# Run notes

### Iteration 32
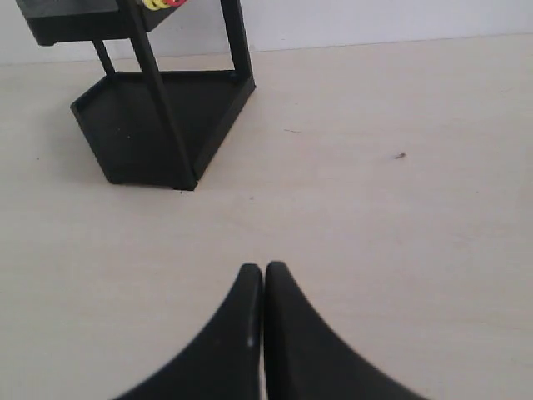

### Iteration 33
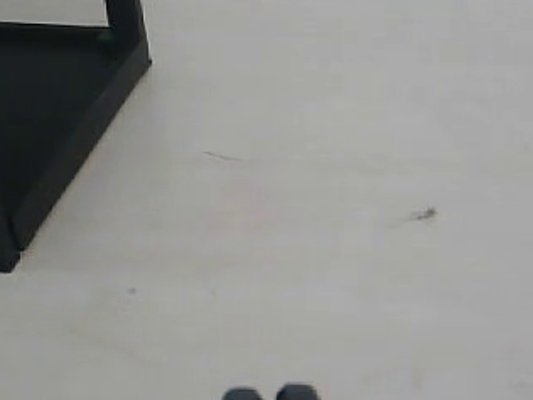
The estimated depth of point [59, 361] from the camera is 36.2 cm.
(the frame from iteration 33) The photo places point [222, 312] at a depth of 38.1 cm.
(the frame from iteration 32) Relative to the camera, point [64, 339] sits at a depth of 30.7 cm.
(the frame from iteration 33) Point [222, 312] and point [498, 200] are 16.3 cm apart.
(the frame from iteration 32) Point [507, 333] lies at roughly 25.9 cm from the camera.
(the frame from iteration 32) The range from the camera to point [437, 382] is 24.4 cm.
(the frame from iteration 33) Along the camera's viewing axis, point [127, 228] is 43.8 cm out.
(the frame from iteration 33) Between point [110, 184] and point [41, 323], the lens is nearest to point [41, 323].
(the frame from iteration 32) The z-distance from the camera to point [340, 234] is 34.5 cm.
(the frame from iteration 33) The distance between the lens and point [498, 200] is 43.9 cm.
